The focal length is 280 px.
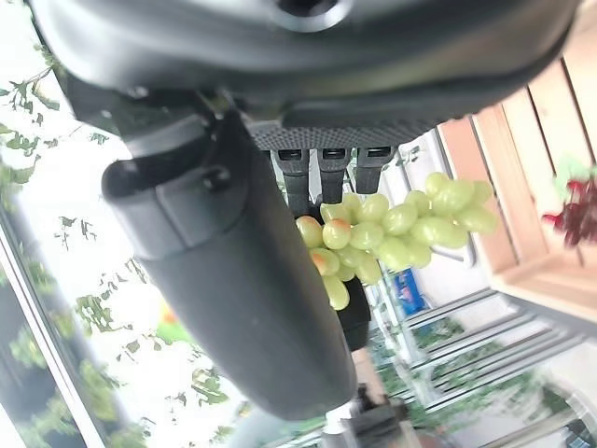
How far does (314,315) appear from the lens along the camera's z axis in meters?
0.08

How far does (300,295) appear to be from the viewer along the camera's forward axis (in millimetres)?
77

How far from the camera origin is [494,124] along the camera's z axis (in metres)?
0.48

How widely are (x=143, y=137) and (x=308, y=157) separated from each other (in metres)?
0.09

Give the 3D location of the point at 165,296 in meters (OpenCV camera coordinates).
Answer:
(-0.031, 0.015, 0.068)

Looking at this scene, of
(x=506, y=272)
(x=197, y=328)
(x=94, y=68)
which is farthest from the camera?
(x=506, y=272)

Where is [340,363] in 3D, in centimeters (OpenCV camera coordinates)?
(1.6, 4.7, 9.9)

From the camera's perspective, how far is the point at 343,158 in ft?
0.45

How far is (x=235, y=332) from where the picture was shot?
0.07 meters

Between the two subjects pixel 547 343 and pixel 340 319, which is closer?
pixel 340 319

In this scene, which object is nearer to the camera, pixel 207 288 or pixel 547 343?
pixel 207 288

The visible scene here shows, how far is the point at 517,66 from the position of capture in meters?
0.05

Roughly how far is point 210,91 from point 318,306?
0.06 meters

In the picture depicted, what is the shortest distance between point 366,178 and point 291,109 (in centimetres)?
11.7

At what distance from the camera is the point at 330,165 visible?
0.470 ft

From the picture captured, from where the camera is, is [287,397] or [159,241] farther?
[287,397]

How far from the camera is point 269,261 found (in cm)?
6.7

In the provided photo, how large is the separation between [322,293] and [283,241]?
1.11 inches

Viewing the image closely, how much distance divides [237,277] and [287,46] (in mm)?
46

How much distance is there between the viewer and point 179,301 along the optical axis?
0.219 ft

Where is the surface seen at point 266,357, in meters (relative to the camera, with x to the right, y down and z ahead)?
(-0.008, 0.036, 0.080)

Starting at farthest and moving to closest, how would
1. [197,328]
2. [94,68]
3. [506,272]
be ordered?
[506,272], [197,328], [94,68]
